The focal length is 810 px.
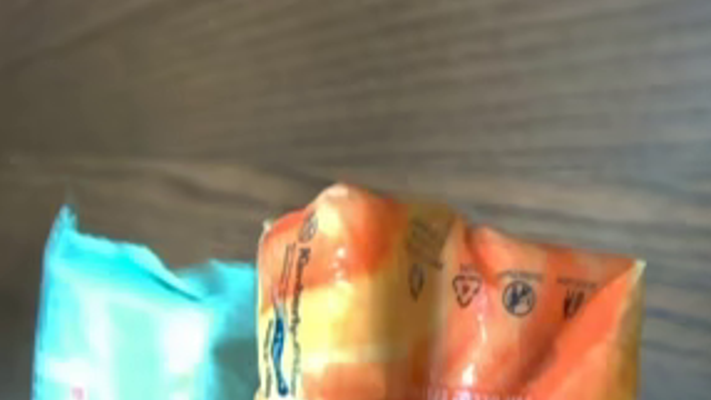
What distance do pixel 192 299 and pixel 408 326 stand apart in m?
0.101

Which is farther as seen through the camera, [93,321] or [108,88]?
[108,88]

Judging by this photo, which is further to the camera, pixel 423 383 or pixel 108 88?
pixel 108 88

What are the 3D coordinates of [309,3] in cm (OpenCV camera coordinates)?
(-1.7, -7.3, 30.1)

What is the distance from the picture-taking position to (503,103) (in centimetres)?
25.4

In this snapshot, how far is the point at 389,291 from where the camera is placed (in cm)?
9.3

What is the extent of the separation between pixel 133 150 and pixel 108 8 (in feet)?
0.223

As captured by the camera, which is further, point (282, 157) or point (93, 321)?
point (282, 157)

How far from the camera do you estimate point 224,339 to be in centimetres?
18.4

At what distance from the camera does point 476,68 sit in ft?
0.853

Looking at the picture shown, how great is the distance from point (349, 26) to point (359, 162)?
0.049 meters

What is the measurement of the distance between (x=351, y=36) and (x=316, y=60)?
1.8cm

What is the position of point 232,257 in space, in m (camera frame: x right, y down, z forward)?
(-0.050, 0.023, 0.328)

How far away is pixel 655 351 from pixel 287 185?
0.146m

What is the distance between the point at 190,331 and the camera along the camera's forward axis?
0.183m

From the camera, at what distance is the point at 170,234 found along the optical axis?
34.9cm

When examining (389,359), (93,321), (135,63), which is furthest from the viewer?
(135,63)

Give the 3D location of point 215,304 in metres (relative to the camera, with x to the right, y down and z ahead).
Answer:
(-0.032, 0.024, 0.184)

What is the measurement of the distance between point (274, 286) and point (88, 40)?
1.033 feet

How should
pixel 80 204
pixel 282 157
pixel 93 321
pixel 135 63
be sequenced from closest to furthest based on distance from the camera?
pixel 93 321 → pixel 282 157 → pixel 135 63 → pixel 80 204

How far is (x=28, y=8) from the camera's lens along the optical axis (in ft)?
1.354

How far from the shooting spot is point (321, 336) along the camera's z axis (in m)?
0.093

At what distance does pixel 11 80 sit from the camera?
42.3cm
